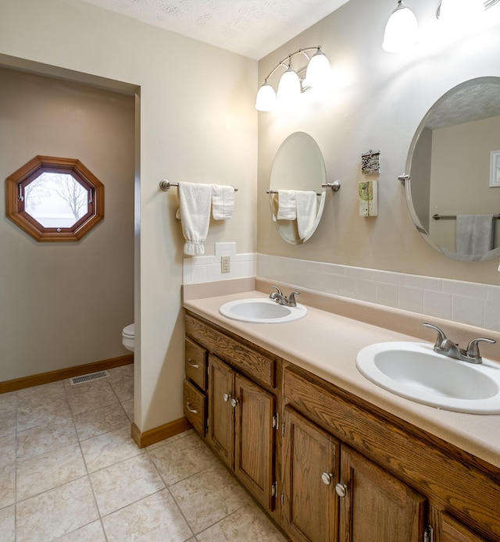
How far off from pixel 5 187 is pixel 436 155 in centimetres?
270

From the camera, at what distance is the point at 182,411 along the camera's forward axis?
2.09m

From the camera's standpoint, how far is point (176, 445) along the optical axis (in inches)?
77.4

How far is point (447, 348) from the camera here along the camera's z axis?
1.14 m

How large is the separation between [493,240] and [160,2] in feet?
5.88

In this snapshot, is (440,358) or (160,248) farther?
(160,248)

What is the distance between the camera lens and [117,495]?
5.24 ft

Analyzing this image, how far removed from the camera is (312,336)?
136 cm

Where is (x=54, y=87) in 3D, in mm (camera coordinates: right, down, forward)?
(-1467, -1379, 2541)

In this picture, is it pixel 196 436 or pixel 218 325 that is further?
pixel 196 436

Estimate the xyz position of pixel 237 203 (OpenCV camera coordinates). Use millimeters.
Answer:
(-84, -438, 2197)

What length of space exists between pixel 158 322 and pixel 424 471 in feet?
4.90

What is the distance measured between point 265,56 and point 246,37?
9.6 inches

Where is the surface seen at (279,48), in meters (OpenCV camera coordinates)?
(0.18, -1.33, 2.03)

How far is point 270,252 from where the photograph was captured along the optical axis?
2.19 meters

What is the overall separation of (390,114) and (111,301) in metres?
2.52

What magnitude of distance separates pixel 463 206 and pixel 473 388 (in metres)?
0.63

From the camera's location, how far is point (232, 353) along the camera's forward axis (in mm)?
1564

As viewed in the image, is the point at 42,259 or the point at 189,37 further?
the point at 42,259

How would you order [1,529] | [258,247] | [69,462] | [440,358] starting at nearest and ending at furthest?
[440,358] < [1,529] < [69,462] < [258,247]

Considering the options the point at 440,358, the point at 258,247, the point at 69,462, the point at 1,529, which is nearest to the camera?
the point at 440,358

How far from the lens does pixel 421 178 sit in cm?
134

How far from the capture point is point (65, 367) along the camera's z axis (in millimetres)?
2768
